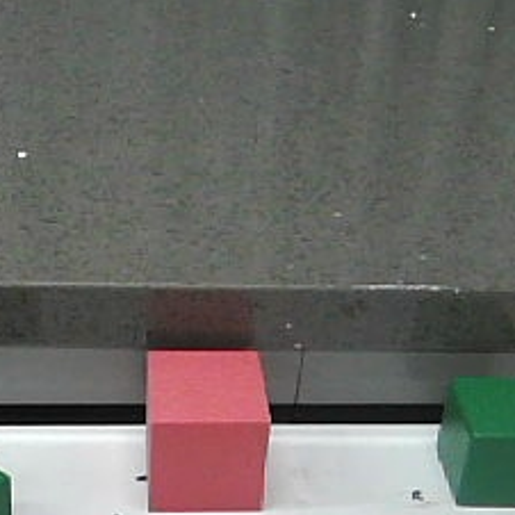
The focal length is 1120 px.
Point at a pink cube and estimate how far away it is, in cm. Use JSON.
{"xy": [208, 422], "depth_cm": 54.0}
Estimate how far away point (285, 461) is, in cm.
61.1
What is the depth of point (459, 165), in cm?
70.1
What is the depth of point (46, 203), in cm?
64.5
